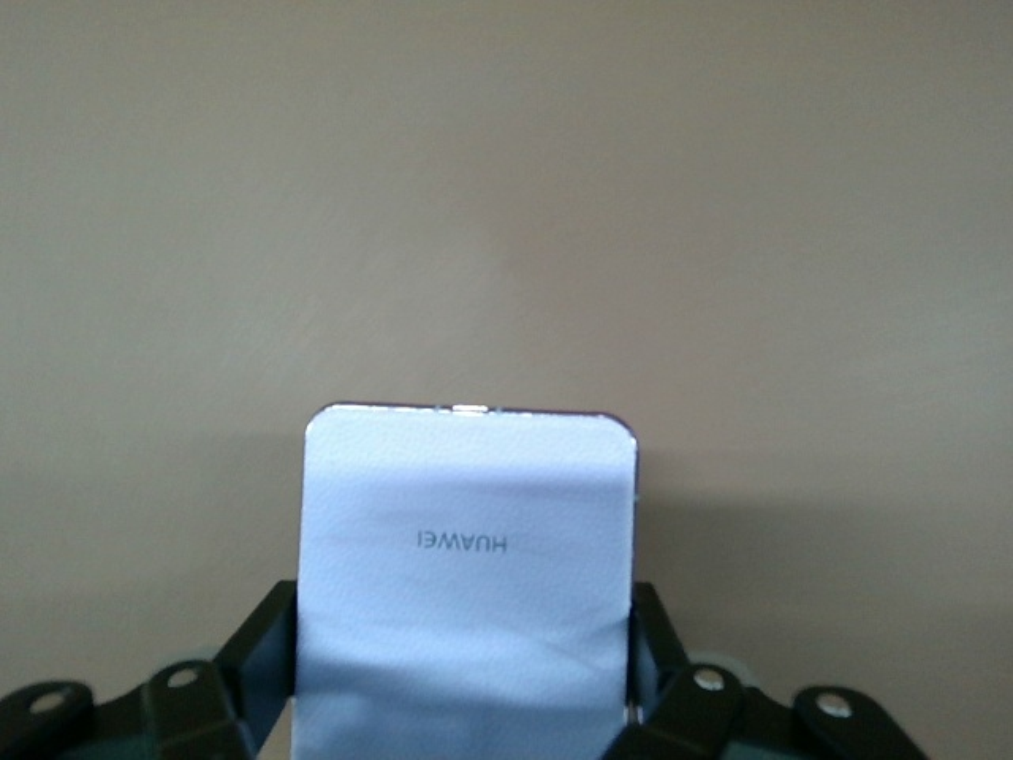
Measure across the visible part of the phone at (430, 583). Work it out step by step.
Physical size ≈ 7.3 cm
Opposite edges: (298, 579), (630, 590)
Size in the image = sqrt((630 - 298)^2 + (590 - 579)^2) = 332 px
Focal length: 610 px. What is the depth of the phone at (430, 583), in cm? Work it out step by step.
Distance from the camera = focal length * physical size / size in the image = 610 * 7.3 / 332 = 13.4 cm
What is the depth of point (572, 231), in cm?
21.8
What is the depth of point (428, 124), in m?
0.22
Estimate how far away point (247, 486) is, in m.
0.21
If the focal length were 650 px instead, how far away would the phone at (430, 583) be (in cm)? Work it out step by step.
Distance from the camera = focal length * physical size / size in the image = 650 * 7.3 / 332 = 14.3 cm
